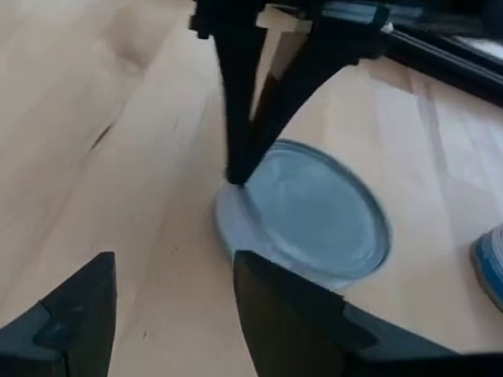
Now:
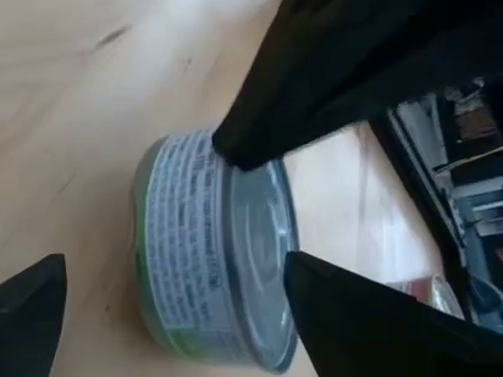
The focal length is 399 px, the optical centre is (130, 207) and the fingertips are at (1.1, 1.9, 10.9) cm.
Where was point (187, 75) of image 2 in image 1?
[177, 131]
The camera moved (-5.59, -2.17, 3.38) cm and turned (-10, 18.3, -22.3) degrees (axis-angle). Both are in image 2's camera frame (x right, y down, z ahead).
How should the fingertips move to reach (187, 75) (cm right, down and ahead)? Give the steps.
In image 1: (177, 131)
Lens distortion: small
Corrected for the turn = (177, 131) rotated by (10, -18.3, 22.3) degrees = (91, 57)
Shift in x = 91 − 187 = -96 px
Pixels from centre = 91 − 130 = -39 px
Depth = (focal length × move right − pixels from centre × move ahead) ÷ shift = (399 × (-5.59) − (-39) × 3.38) ÷ (-96) = (-2230.41 − (-131.82)) ÷ (-96) = -2098.59 ÷ (-96) = 21.9 cm
Right of the camera = (x − centre x) × depth ÷ focal length = (187 − 130) × 21.9 ÷ 399 = 3.1 cm
Down from the camera = (y − centre y) × depth ÷ focal length = (75 − 207) × 21.9 ÷ 399 = -7.2 cm
From the fingertips = (right, down, depth) − fingertips = (3.1, -7.2, 21.9) − (1.1, 1.9, 10.9) = (2.0, -9.1, 11.0) cm
Between the fingers? no
